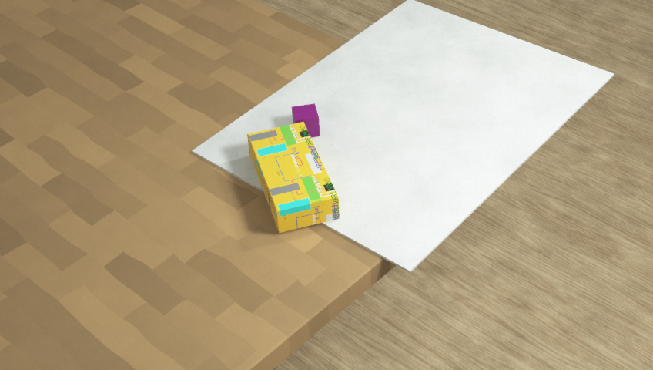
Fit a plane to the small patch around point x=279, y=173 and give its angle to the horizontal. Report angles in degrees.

0

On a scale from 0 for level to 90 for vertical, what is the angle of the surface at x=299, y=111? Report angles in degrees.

0

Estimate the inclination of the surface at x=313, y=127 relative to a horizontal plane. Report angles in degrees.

90

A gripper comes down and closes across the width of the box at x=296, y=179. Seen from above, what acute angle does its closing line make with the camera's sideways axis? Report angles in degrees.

14

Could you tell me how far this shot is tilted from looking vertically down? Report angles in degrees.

49

